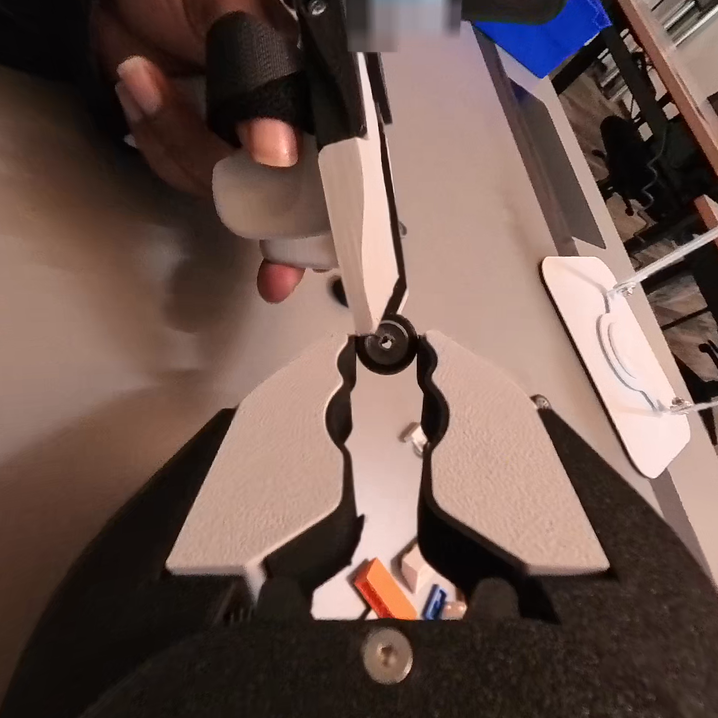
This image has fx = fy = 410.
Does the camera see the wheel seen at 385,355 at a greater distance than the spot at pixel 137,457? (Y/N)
N.

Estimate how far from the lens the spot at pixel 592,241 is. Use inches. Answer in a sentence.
From the lens, the spot at pixel 592,241 is about 19 inches away.

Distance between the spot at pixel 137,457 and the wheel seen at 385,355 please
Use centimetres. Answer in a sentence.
The vector from the spot at pixel 137,457 to the wheel seen at 385,355 has a length of 10 centimetres.

